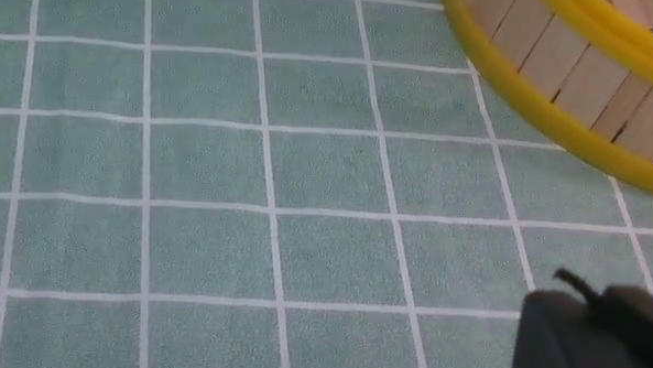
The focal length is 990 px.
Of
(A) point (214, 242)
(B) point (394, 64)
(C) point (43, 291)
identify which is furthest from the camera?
(B) point (394, 64)

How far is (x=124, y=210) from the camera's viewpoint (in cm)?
36.2

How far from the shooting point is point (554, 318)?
0.112 metres

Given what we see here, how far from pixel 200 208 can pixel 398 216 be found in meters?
0.076

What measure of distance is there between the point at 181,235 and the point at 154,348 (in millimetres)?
46

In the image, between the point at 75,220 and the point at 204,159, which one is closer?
the point at 75,220

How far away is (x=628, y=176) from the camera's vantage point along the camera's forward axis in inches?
16.76

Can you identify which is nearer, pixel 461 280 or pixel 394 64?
pixel 461 280

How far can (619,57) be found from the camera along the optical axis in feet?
1.279

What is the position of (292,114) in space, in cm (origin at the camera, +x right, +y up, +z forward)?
(-1.4, 2.9, 40.8)

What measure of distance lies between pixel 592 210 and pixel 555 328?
0.317m

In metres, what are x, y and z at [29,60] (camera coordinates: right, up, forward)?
(-0.121, 0.050, 0.392)

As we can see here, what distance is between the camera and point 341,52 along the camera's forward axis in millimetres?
435

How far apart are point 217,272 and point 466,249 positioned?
97mm

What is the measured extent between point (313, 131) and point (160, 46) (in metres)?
0.075

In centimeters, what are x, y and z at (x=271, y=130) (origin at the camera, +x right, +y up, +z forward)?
(-2.2, 2.1, 40.0)

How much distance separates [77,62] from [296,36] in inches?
3.83

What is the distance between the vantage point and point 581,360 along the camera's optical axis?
0.103 metres

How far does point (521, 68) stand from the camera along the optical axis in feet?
1.402

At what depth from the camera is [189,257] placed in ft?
1.172

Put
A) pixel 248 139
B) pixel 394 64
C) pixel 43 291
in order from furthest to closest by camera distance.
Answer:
pixel 394 64 > pixel 248 139 > pixel 43 291

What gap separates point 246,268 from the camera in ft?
1.184

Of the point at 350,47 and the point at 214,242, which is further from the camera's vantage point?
the point at 350,47
